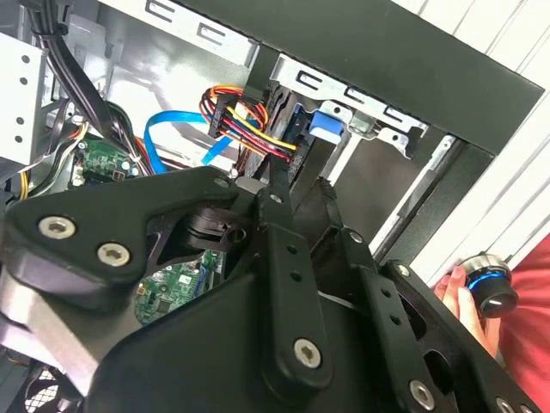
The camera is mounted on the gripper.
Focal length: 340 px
- To grasp the blue-ringed knob located at (488, 285), what opening width is needed?
- roughly 2.1 inches
- Sanity check: how long is the blue-ringed knob located at (488, 285) really?
- roughly 3.0 inches
- In this picture, how far from the camera is the blue-ringed knob located at (488, 285)?
- roughly 16.0 inches
